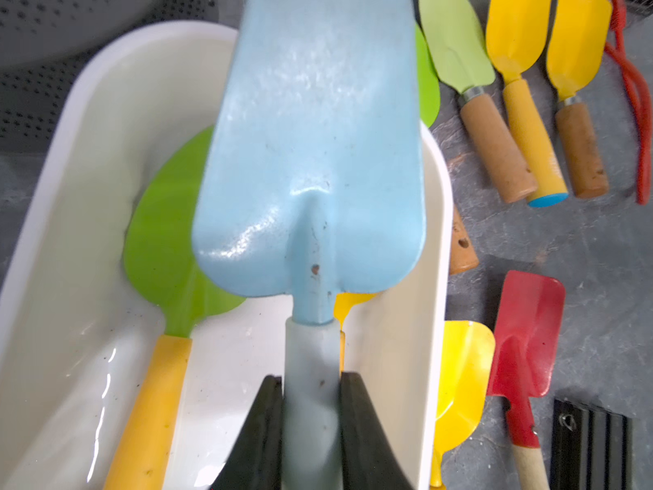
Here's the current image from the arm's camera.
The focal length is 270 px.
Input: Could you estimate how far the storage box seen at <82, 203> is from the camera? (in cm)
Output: around 9.4 cm
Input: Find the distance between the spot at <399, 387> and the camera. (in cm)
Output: around 14.2 cm
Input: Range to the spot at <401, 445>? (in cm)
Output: around 13.5 cm
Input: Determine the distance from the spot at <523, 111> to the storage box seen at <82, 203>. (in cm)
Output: around 30.7 cm
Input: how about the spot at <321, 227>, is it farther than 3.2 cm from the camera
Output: yes
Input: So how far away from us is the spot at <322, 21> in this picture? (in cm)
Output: around 8.5 cm
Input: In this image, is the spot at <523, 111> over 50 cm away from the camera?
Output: no
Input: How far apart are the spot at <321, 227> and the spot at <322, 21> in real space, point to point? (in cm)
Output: around 6.2 cm
